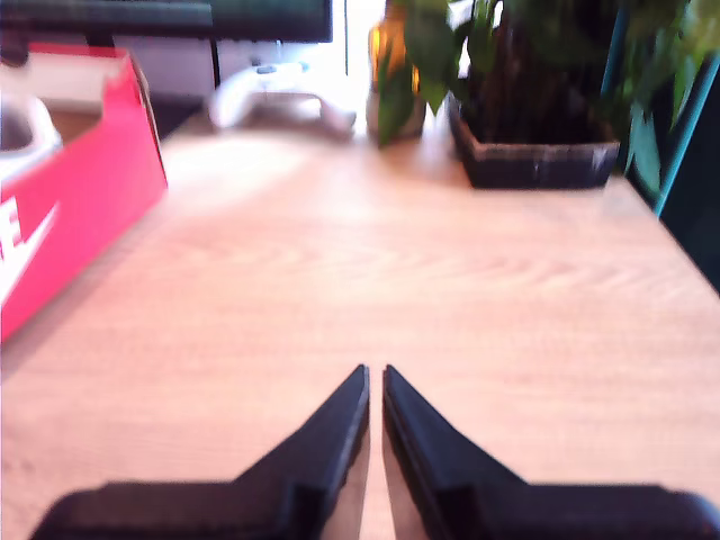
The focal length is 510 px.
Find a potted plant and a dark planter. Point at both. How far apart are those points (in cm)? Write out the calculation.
Potted plant: pixel (529, 129), depth ≈ 48.6 cm
Dark planter: pixel (493, 165), depth ≈ 42.7 cm
Gap in the image plane ≈ 6.6 cm
Depth gap = 48.6 - 42.7 = 5.9 cm
Distance = sqrt(gap in the image plane^2 + depth gap^2) = sqrt(6.6^2 + 5.9^2) = 8.9 cm
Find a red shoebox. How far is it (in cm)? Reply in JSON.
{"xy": [73, 199], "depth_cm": 32.3}
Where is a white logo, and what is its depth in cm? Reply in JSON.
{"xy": [18, 252], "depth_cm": 28.5}
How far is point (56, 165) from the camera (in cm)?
30.6
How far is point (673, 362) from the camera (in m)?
0.288
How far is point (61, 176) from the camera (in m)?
0.310
